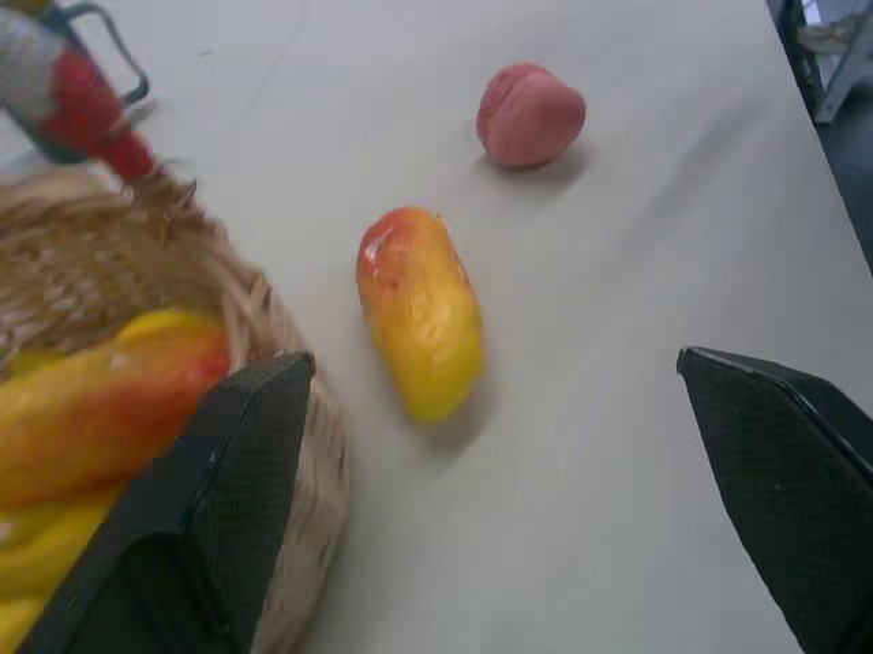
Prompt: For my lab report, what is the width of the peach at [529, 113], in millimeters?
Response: 61 millimeters

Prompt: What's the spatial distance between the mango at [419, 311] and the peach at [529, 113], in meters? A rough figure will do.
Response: 0.15 meters

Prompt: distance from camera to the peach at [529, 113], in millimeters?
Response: 308 millimeters

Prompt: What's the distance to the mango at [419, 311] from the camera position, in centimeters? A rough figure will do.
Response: 23 centimeters

